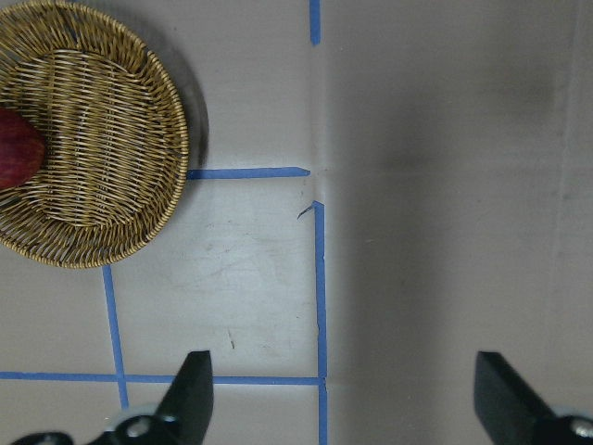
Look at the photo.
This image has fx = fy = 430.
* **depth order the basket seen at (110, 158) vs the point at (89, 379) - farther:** the point at (89, 379)
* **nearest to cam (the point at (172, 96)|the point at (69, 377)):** the point at (172, 96)
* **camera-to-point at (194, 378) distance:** 12.0 cm
